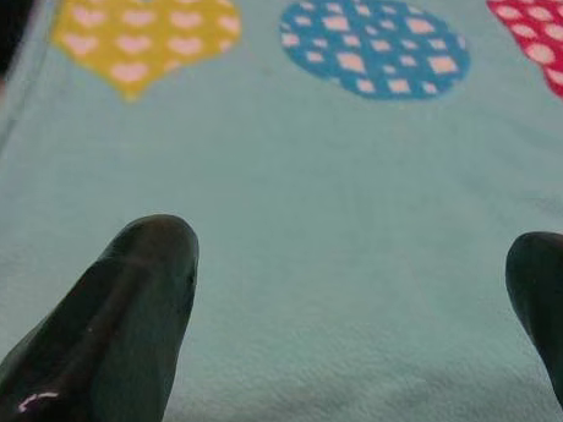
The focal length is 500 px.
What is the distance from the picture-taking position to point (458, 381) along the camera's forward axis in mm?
197

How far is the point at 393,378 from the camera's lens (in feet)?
0.64

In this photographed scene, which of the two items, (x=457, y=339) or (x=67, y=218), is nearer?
(x=457, y=339)

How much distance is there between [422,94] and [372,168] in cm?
7.9

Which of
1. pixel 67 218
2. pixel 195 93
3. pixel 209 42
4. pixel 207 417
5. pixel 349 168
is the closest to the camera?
pixel 207 417

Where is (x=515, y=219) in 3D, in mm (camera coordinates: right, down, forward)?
(122, 4, 248)

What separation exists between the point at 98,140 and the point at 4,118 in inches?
1.90

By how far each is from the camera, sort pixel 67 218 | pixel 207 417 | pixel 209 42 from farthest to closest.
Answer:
pixel 209 42, pixel 67 218, pixel 207 417

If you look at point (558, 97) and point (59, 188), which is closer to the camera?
point (59, 188)

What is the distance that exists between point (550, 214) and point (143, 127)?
0.22 m

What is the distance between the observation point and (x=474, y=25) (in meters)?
0.37

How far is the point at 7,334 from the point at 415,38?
0.31 m

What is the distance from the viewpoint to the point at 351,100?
30.1 cm

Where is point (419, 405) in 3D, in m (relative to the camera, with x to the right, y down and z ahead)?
(0.056, 0.079, 0.195)

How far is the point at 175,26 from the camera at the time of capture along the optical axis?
0.34m

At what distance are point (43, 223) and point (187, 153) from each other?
0.07 metres

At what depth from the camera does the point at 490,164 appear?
27.3cm

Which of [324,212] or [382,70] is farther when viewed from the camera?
[382,70]

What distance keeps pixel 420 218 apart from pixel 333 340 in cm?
8.1

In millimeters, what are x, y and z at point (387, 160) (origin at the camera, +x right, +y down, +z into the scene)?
(59, -28, 269)

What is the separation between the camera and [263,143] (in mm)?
272

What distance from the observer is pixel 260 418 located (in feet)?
0.62

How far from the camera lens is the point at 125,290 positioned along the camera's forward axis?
2.81 inches
